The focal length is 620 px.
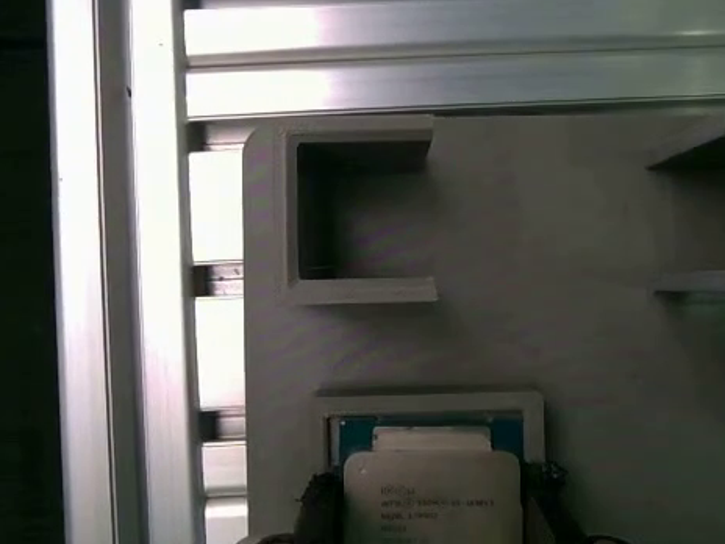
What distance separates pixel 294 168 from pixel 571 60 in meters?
0.09

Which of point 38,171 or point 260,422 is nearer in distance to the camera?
point 260,422

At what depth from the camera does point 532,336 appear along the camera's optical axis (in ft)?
0.54

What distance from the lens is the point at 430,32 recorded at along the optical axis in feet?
0.56

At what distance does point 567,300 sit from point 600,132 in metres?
0.05

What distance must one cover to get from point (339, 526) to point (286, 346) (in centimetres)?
4.7

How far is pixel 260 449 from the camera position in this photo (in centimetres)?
16.5

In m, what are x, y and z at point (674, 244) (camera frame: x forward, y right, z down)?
(0.162, 0.084, -0.007)

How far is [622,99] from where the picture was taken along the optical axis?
0.17m

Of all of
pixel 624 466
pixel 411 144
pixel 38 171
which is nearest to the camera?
pixel 411 144

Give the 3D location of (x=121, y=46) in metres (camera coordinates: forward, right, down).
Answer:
(0.174, -0.068, -0.063)

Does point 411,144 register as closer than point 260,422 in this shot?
Yes

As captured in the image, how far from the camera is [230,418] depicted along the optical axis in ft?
0.57

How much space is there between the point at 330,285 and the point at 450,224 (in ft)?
0.17

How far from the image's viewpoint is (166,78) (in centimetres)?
17.2

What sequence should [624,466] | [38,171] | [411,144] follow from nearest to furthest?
[411,144] → [624,466] → [38,171]

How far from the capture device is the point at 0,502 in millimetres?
1022

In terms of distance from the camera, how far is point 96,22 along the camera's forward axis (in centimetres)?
17.3

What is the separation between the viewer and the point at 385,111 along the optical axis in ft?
0.56

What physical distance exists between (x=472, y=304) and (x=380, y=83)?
0.217 feet

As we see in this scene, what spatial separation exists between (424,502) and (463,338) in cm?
4.3

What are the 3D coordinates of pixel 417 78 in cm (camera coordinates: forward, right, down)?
(17.1, 1.6, -5.4)

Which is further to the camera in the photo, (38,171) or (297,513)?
(38,171)
